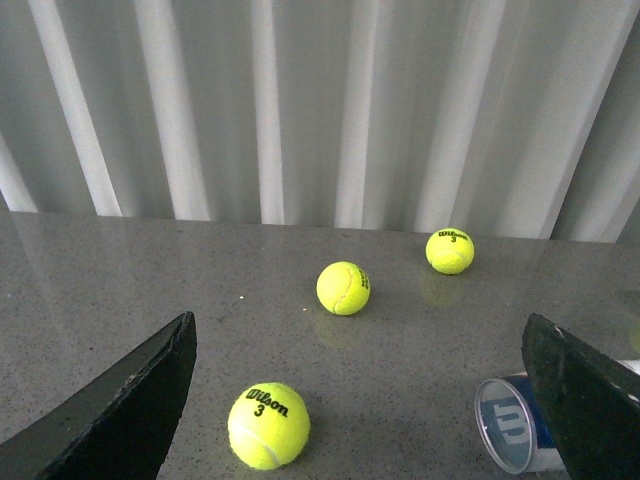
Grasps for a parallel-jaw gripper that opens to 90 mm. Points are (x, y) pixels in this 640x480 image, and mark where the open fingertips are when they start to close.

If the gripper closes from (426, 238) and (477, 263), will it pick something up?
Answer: Yes

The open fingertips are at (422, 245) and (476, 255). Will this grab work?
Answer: Yes

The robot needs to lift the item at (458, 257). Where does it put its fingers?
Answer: [[421, 253], [479, 254]]

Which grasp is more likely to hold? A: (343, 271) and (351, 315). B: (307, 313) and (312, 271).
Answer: A

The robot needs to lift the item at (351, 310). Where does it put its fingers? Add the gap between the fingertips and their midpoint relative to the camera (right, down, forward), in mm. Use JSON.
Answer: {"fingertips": [[314, 295], [371, 285]], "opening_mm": 78, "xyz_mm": [30, 55, 499]}

